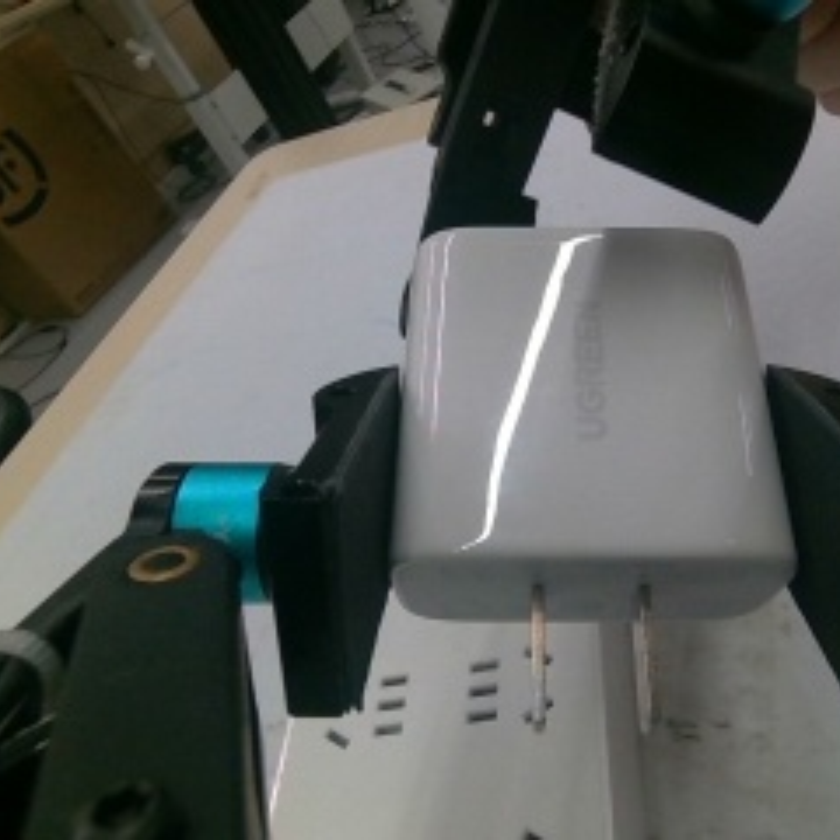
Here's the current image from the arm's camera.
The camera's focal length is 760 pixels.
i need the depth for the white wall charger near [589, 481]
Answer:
9.2 centimeters
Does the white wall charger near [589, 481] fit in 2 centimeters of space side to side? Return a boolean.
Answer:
false
